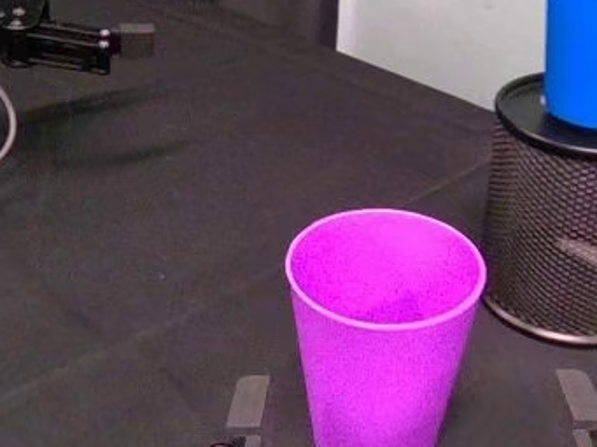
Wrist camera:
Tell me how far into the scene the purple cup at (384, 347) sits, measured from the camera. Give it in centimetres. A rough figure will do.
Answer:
Around 19 cm.
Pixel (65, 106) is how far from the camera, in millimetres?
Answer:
It's 534 mm away.
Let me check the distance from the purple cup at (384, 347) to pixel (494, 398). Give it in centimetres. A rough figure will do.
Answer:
That's roughly 11 cm.
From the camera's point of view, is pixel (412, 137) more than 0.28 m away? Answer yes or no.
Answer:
Yes.
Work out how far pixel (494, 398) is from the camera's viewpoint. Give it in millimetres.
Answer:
It's about 278 mm away.
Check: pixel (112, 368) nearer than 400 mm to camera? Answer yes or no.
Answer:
Yes.
